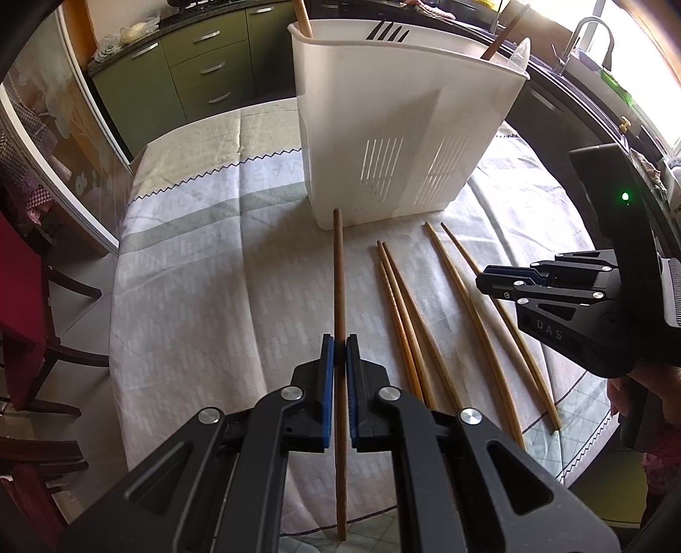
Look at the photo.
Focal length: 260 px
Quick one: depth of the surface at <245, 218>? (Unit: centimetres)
22.3
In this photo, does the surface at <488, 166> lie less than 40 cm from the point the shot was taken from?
Yes
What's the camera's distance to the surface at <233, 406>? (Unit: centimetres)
16.3
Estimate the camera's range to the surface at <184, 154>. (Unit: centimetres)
26.0
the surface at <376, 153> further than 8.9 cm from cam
Yes
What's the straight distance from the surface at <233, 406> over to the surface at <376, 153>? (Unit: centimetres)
19.6
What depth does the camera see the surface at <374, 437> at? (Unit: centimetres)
6.7
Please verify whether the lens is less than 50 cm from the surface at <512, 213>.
Yes
